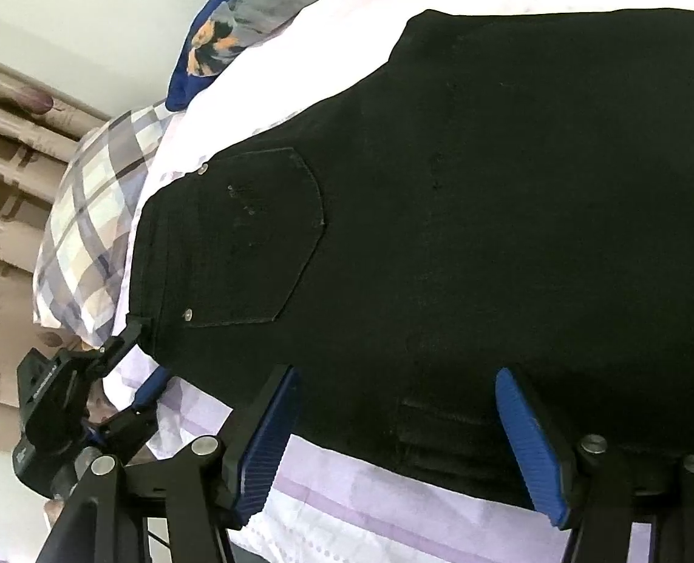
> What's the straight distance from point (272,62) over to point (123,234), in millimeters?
394 millimeters
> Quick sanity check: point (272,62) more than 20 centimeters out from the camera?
yes
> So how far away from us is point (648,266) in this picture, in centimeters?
9.6 centimeters
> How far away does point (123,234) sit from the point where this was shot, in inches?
22.1 inches
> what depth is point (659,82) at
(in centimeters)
9.6 centimeters
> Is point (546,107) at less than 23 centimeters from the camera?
yes
